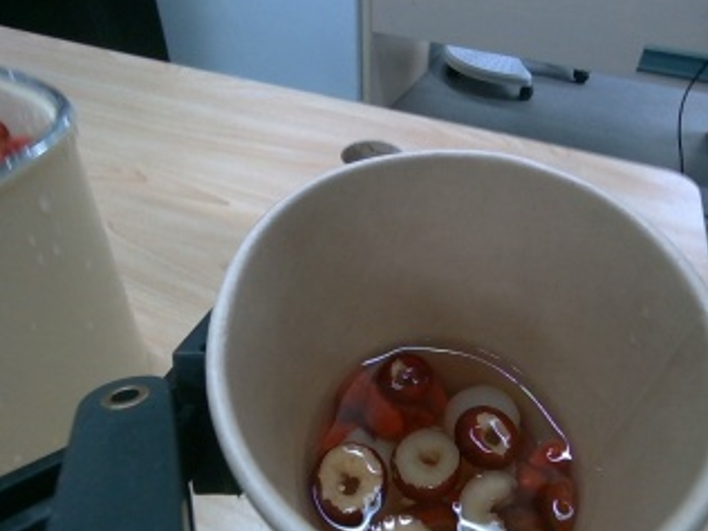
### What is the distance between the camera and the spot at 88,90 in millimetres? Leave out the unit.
485

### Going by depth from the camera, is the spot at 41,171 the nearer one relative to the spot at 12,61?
yes

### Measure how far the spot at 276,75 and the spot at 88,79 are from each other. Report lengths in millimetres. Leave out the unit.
1311

